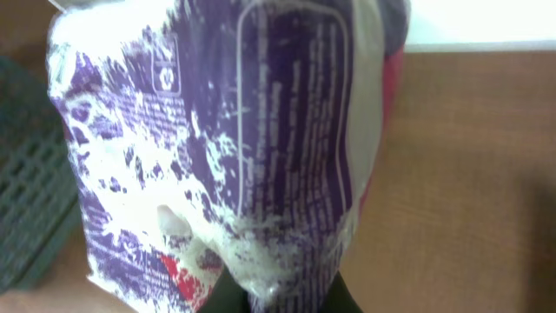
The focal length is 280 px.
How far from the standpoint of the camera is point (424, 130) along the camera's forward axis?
0.330 metres

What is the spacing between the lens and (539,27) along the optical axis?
1.059 ft

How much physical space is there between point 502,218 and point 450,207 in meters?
0.042

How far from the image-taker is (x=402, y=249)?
284 mm

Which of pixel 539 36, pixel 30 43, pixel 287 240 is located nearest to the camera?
pixel 287 240

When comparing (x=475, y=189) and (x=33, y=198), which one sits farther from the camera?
(x=33, y=198)

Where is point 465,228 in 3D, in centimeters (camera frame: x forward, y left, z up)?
(27.0, -18.3, -7.0)

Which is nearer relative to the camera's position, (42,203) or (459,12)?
(459,12)

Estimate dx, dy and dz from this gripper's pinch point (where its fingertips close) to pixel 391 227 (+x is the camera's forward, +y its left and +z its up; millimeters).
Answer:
(204, -123, -42)

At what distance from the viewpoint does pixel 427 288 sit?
0.261 meters

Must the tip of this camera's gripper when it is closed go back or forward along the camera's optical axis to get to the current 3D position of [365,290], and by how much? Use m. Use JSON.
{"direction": "forward", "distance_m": 0.187}

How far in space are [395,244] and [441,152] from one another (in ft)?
0.376

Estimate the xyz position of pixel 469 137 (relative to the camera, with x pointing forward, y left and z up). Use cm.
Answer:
(30.5, -21.1, 1.9)

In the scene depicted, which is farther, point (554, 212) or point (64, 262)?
point (64, 262)

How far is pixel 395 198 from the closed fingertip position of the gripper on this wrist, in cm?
25.3

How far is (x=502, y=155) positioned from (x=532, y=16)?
7.05 inches

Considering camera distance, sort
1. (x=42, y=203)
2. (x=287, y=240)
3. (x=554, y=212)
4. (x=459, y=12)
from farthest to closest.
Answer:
1. (x=42, y=203)
2. (x=459, y=12)
3. (x=554, y=212)
4. (x=287, y=240)

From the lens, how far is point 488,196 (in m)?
0.273

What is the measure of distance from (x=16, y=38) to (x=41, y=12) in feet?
0.248

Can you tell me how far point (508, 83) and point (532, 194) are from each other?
0.426 ft

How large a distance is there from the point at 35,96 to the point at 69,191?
0.587 ft

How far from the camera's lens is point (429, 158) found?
1.028ft

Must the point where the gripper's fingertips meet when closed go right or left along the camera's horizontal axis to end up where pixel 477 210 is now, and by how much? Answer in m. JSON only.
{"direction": "right", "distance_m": 0.196}

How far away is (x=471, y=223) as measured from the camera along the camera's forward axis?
26.9cm

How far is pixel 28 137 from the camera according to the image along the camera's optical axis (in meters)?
0.449

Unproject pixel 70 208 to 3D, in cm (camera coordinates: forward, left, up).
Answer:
(53.4, 39.2, -10.1)

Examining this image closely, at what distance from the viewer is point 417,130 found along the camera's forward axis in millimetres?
334
